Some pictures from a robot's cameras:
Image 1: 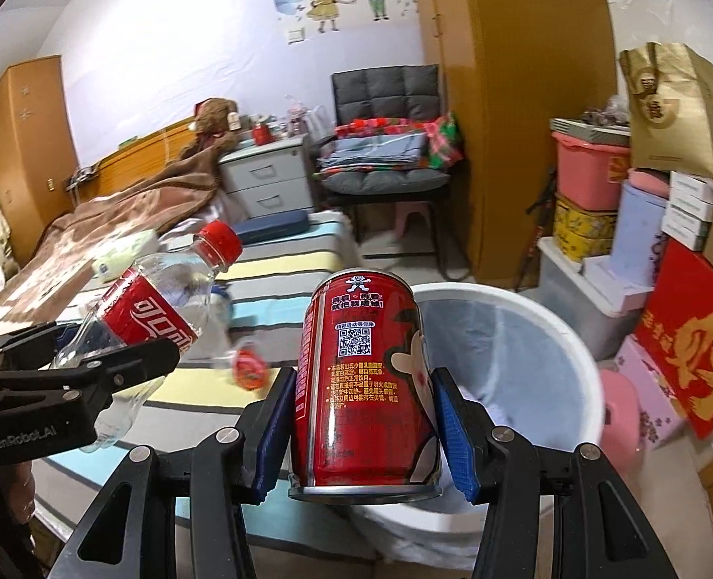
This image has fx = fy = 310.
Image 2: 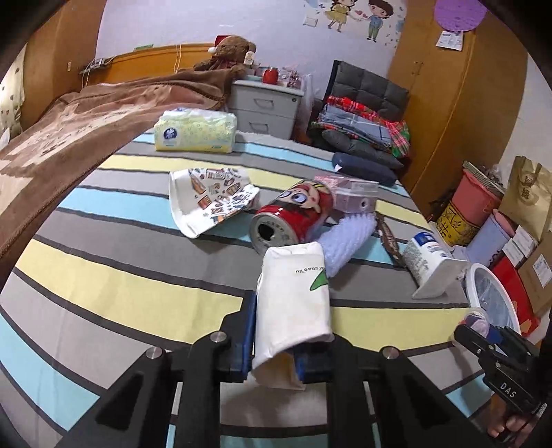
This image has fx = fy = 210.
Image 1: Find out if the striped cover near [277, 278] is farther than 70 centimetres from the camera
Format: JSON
{"estimate": false}
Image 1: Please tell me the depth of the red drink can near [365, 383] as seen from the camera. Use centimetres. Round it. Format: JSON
{"estimate_cm": 8}
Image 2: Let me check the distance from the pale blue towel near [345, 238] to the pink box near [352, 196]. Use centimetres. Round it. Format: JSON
{"estimate_cm": 5}
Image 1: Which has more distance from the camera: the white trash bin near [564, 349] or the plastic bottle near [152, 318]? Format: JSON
{"estimate": "white trash bin"}
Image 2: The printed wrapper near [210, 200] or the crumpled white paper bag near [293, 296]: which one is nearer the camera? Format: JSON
{"estimate": "crumpled white paper bag"}
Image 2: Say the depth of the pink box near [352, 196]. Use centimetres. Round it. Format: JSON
{"estimate_cm": 21}
